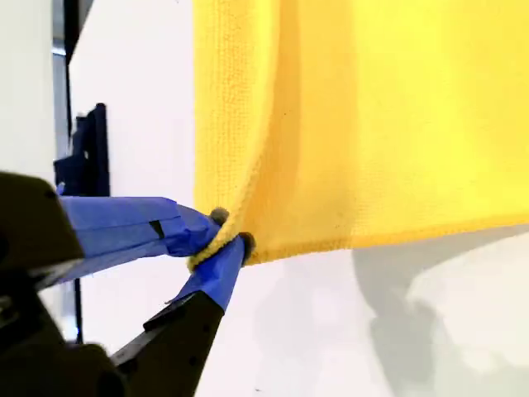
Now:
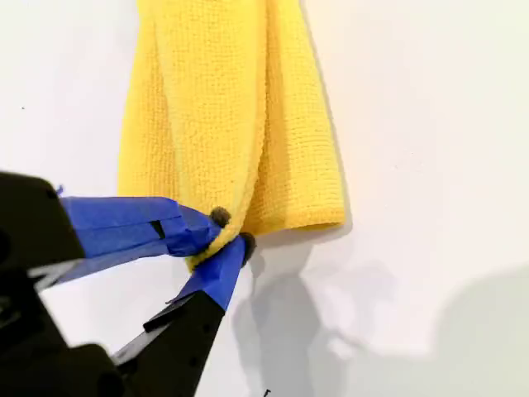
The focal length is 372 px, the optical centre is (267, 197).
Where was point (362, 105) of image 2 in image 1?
out of view
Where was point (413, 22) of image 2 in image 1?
out of view
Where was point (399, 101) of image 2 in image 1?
out of view
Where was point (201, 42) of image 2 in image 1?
out of view
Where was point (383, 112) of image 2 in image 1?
out of view
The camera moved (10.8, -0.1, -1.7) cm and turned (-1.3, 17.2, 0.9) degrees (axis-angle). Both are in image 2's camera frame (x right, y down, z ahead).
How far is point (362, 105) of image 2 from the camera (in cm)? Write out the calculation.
In image 1: out of view, so can't triangulate
Depth ≈ 15.5 cm
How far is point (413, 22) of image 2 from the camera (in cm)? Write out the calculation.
In image 1: out of view, so can't triangulate
Depth ≈ 14.7 cm
